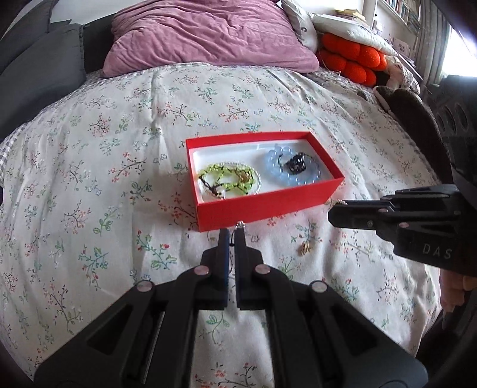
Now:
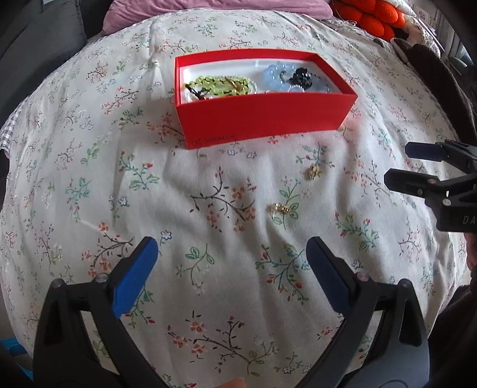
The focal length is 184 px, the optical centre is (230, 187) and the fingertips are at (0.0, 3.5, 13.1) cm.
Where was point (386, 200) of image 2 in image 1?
[366, 259]
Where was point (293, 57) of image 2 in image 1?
[289, 137]
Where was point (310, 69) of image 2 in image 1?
[303, 149]
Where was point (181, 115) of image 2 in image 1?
[199, 211]
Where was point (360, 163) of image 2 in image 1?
[343, 234]
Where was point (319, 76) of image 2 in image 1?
[311, 156]
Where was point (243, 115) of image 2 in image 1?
[250, 208]
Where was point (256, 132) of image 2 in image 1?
[258, 217]
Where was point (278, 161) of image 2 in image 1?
[276, 243]
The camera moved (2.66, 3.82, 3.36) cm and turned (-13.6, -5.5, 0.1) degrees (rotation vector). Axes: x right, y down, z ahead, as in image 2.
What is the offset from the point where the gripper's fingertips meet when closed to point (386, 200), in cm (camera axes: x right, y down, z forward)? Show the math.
In image 1: (366, 259)
Lens distortion: too large to triangulate
Depth by eye ≈ 14.4 cm
Right of the camera ≈ 16.8 cm
Down from the camera ≈ 1.4 cm
Offset = (right, down, depth) − fingertips = (16.8, 1.4, 14.4) − (0.0, 3.5, 13.1) = (16.8, -2.1, 1.3) cm
Between the fingers? no
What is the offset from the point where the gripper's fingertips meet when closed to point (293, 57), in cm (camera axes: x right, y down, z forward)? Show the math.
In image 1: (289, 137)
Lens distortion: too large to triangulate
Depth by eye ≈ 17.7 cm
Right of the camera ≈ 7.9 cm
Down from the camera ≈ -16.2 cm
Offset = (right, down, depth) − fingertips = (7.9, -16.2, 17.7) − (0.0, 3.5, 13.1) = (7.9, -19.7, 4.6) cm
Between the fingers? no
